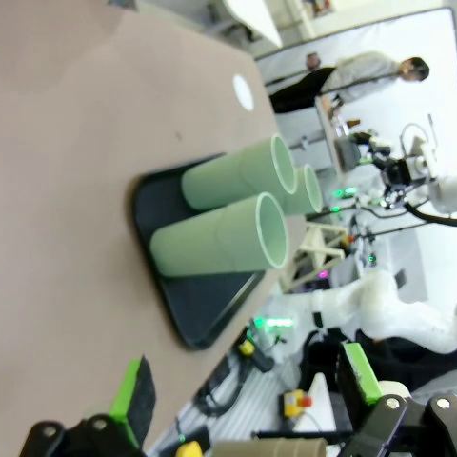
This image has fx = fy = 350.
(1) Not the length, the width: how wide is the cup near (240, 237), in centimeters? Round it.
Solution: 7
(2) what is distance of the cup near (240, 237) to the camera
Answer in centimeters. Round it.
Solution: 37
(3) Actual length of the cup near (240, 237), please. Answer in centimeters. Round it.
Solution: 17
